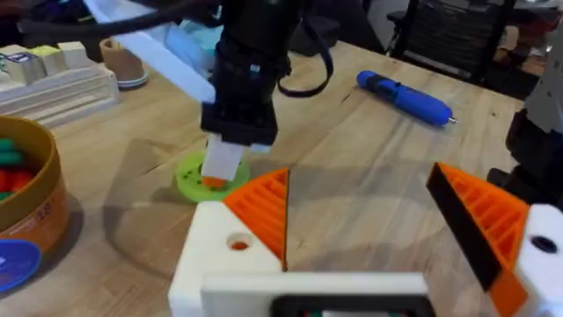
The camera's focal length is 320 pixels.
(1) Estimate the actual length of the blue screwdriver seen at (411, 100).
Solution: 21.5 centimetres
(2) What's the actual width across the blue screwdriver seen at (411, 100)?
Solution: 4.2 centimetres
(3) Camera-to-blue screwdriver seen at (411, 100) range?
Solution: 61.0 centimetres
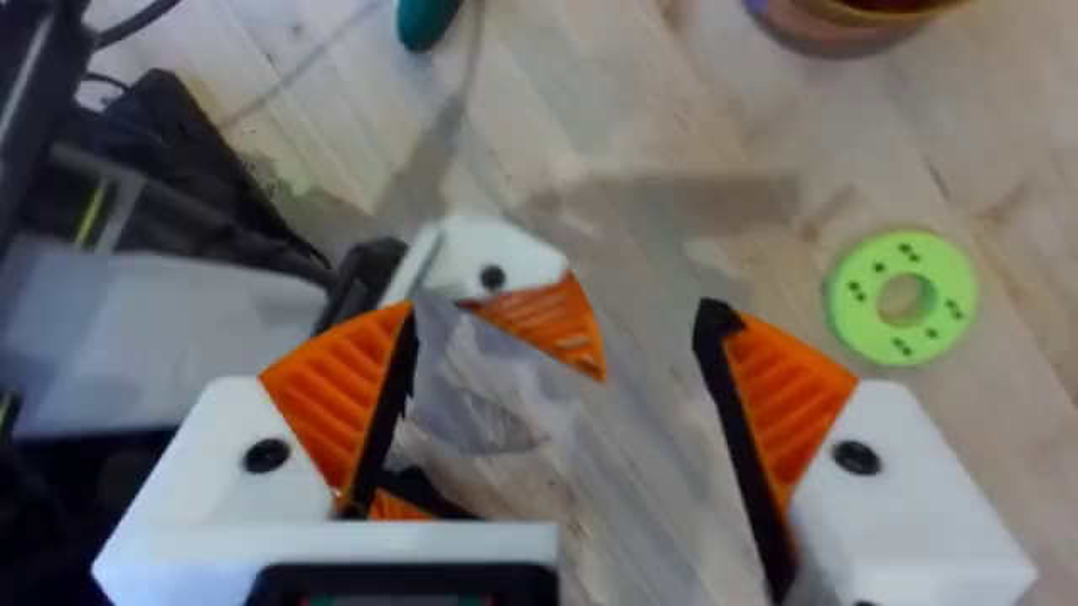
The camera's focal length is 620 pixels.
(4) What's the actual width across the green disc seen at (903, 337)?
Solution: 9.0 centimetres
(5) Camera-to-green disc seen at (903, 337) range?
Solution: 39.5 centimetres
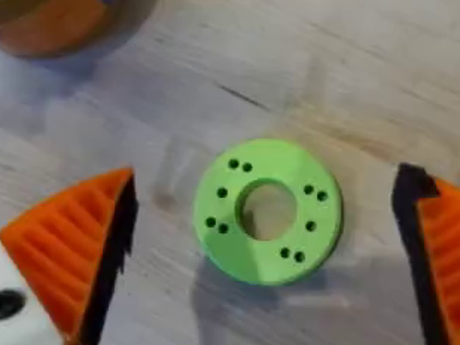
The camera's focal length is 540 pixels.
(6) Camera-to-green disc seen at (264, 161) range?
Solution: 33.0 centimetres
